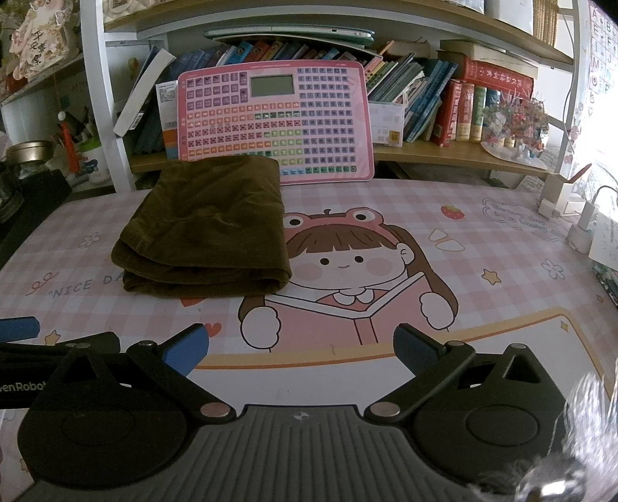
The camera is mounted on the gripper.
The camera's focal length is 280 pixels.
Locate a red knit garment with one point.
There isn't a red knit garment in this view.

What's the range from the camera to the garment?
From where the picture was taken, the garment is about 26cm away.

